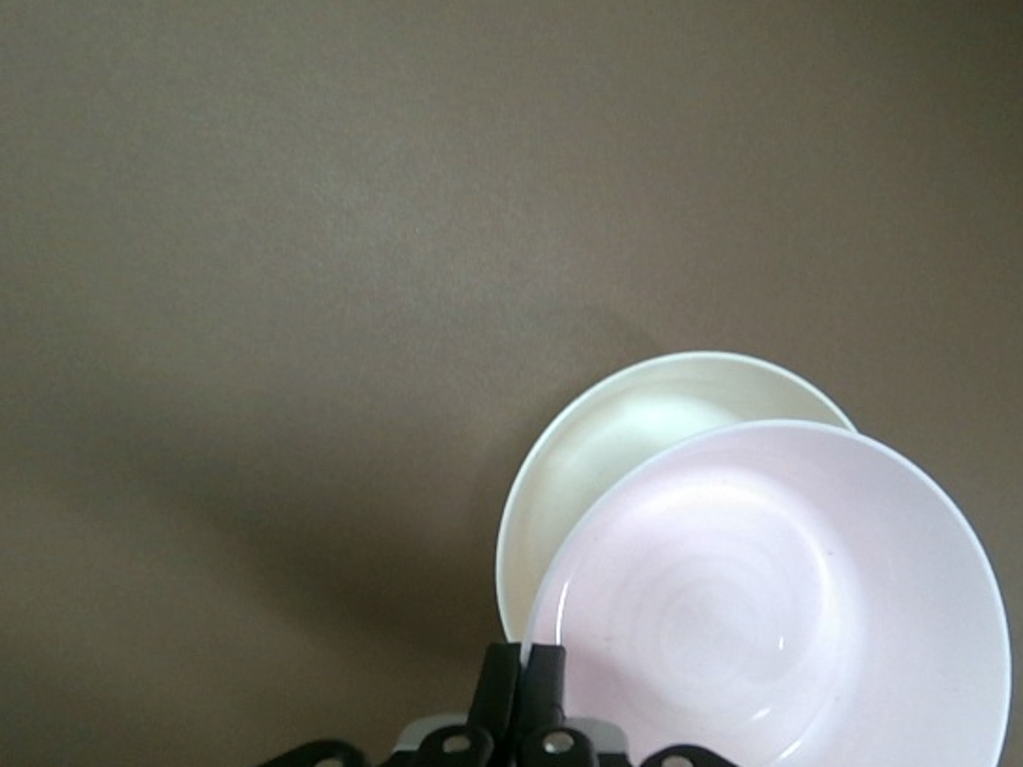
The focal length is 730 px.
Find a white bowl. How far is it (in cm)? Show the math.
Location: (621, 443)
Opposite edges: (496, 549), (784, 369)
Apparent size = √((784 − 496)² + (549 − 369)²) = 340 px
Physical size ≈ 10.8 cm
Distance from the camera = focal length × physical size ÷ apparent size = 730 × 10.8 ÷ 340 = 23.2 cm
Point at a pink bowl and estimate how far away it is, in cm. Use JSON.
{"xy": [789, 612], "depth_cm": 19.3}
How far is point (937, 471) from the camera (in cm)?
26.4
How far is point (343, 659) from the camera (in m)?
0.229
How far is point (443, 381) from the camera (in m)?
0.231
